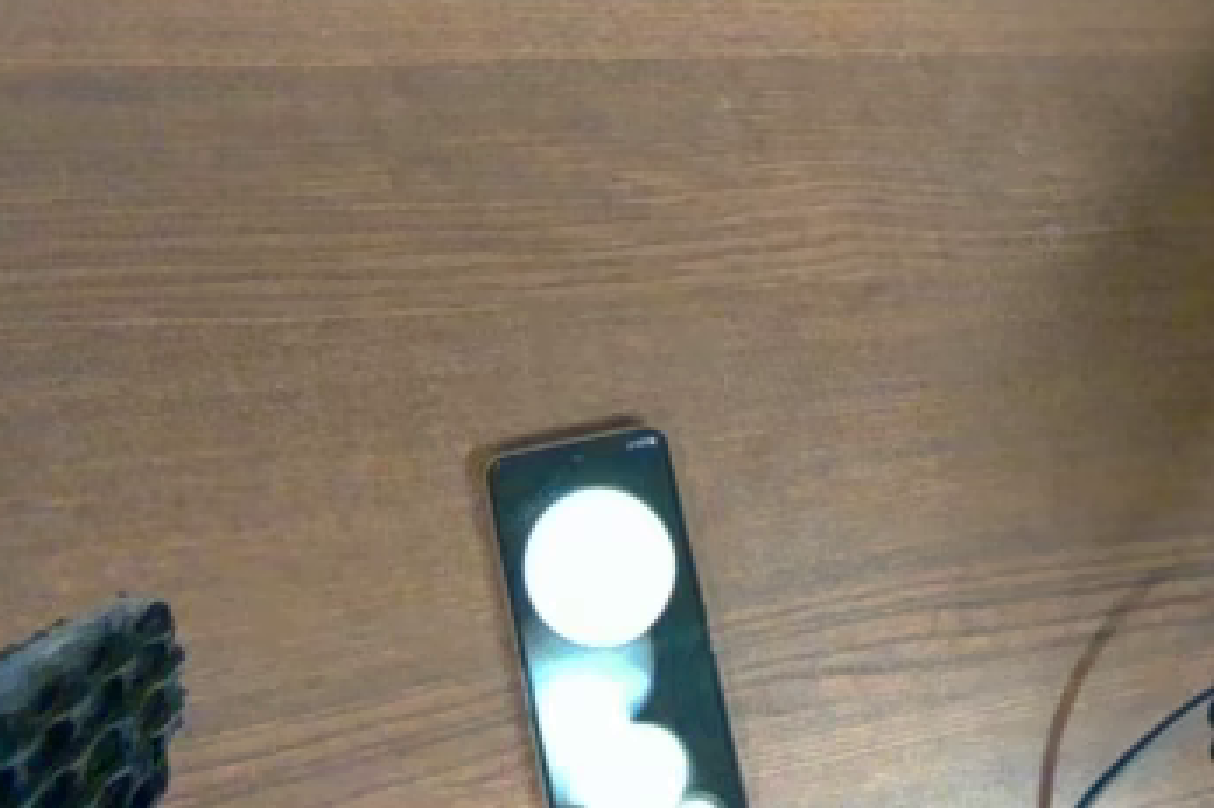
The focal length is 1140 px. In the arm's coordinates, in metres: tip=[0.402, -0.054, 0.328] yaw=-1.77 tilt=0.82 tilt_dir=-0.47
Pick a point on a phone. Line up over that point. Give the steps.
Phone: at (596, 554)
Going straight down, the gripper lands at: (453, 667)
Error right in the image ~ 0.049 m
Error up in the image ~ 0.040 m
Image right, in the arm's axes = (cos(yaw), sin(yaw)) = (cos(-1.77), sin(-1.77)) = (-0.198, -0.980)
Image up, in the arm's axes = (-sin(yaw), cos(yaw)) = (0.980, -0.198)
Move = error right * image right + error up * image up = 0.049 * (-0.198, -0.980) + 0.040 * (0.980, -0.198) = (0.029, -0.056) m
Goal = tip + move = (0.402, -0.054) + (0.029, -0.056) = (0.431, -0.110) m
Length of the move = sqrt(0.029**2 + (-0.056)**2) = 0.063 m
Lined up before the move (within 0.02 m)? 0.063 >= 0.02, so no
